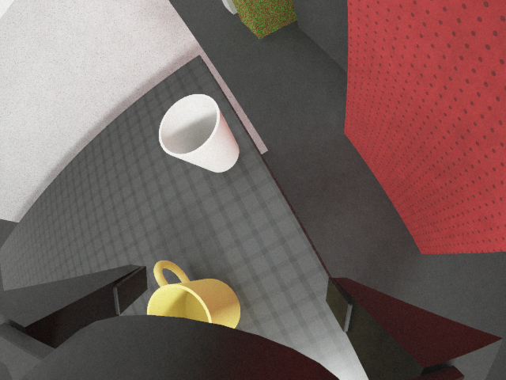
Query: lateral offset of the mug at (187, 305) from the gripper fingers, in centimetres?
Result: 8.3 to the left
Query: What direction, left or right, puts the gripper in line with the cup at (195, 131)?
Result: left
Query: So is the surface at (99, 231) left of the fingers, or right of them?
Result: left
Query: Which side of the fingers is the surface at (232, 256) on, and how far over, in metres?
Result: 0.022 to the left
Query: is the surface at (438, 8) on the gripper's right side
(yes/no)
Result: Yes.
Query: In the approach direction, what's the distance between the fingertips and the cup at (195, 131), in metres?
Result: 0.209
